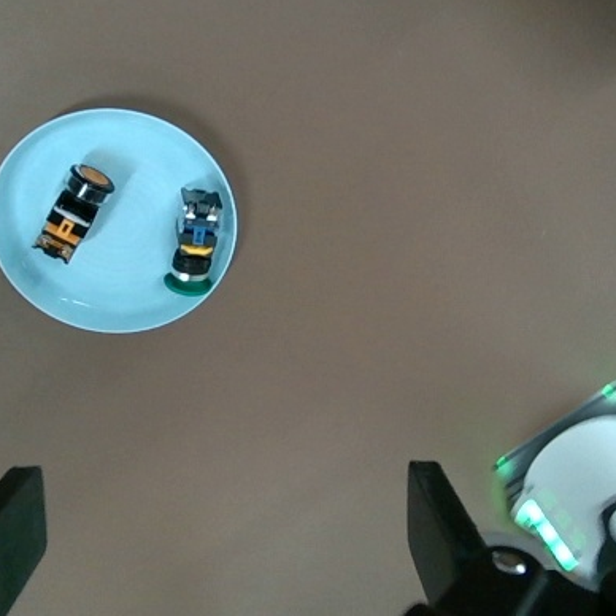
<question>Locate the light blue plate and estimate the distance from the camera (cm).</question>
<answer>[123, 297], 51.0 cm</answer>
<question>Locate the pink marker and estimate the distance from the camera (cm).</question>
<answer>I can't spot any pink marker.</answer>
